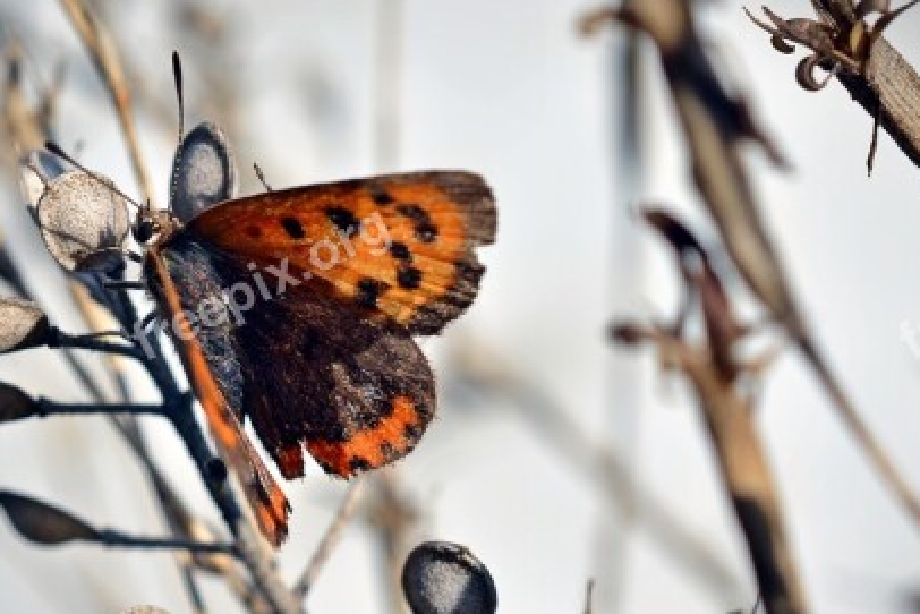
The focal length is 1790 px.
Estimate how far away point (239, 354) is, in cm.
8.2
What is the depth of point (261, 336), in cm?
8.2
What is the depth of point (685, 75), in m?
0.094
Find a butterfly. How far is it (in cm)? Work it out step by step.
Location: (311, 309)
Edge pixels: (257, 522), (347, 182)
Span in pixels = √((347 − 257)² + (522 − 182)²) = 352 px
Real span ≈ 1.5 cm
Depth = focal length × real span ÷ span in pixels = 1790 × 1.5 ÷ 352 = 7.6 cm
